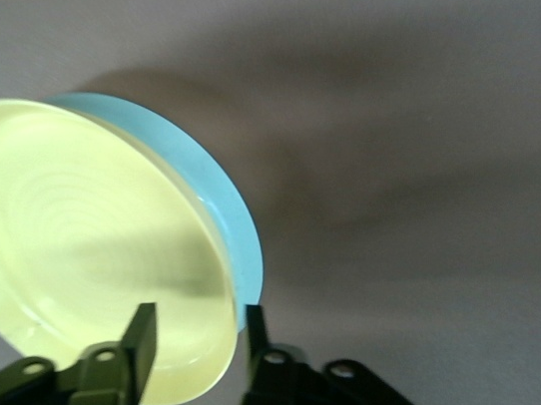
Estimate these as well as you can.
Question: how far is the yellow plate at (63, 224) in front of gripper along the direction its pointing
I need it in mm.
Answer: approx. 39 millimetres

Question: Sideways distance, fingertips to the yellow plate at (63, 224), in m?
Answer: left: 0.073 metres

